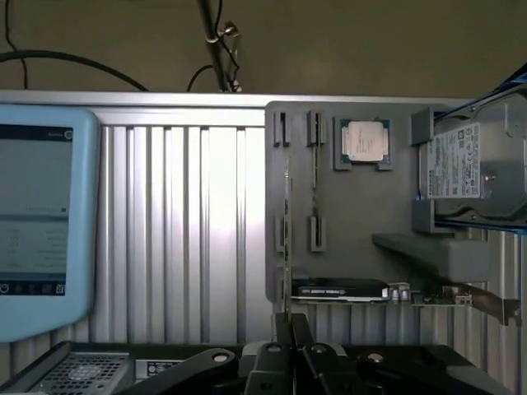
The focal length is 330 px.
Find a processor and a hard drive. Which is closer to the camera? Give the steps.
Processor: pixel (364, 142), depth ~ 34.0 cm
Hard drive: pixel (473, 164), depth ~ 26.6 cm
Depths: 26.6 < 34.0
Closer: hard drive
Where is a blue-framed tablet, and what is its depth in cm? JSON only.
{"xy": [41, 214], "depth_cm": 31.2}
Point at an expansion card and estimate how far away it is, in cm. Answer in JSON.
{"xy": [346, 290], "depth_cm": 27.8}
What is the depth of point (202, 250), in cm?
35.2
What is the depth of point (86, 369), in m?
0.31
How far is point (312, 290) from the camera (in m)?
0.28
